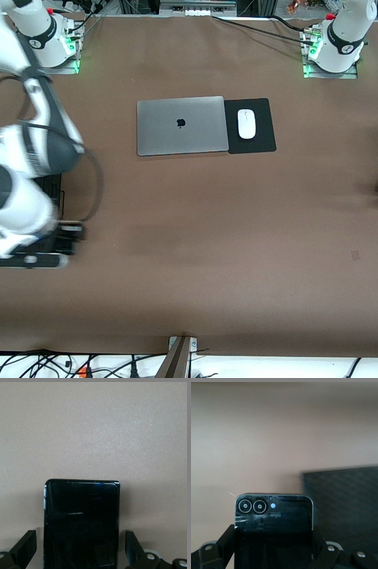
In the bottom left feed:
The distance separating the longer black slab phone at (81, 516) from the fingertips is 0.036 metres.
